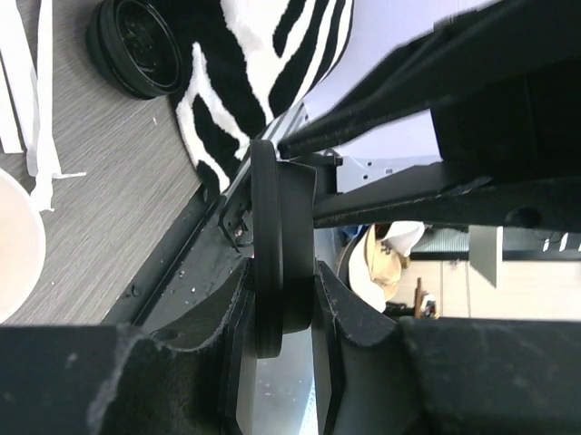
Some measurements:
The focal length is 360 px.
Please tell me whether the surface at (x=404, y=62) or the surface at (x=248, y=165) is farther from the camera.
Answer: The surface at (x=248, y=165)
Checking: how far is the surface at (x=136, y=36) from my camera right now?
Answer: 32.7 centimetres
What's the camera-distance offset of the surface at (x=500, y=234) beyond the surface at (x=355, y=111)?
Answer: 86.4 centimetres
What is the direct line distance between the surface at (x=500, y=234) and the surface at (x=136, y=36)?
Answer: 100.7 centimetres
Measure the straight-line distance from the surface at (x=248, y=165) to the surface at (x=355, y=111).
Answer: 42.6 centimetres
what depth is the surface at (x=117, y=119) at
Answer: 34.0 centimetres
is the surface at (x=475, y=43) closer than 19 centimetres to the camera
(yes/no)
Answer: Yes
